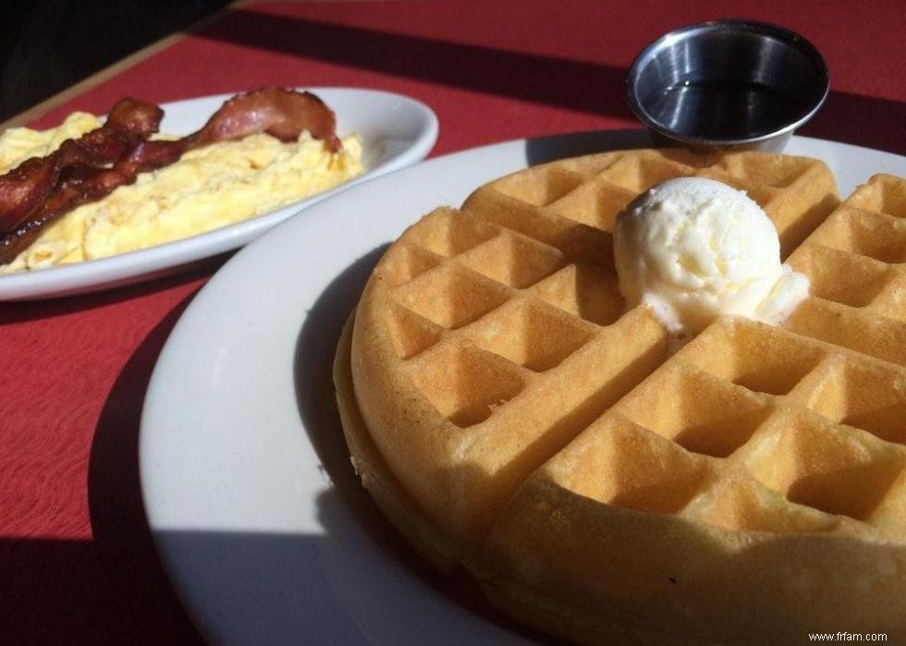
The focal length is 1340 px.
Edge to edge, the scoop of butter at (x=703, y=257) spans 5.0 cm.
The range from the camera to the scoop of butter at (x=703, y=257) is 32.3 cm.
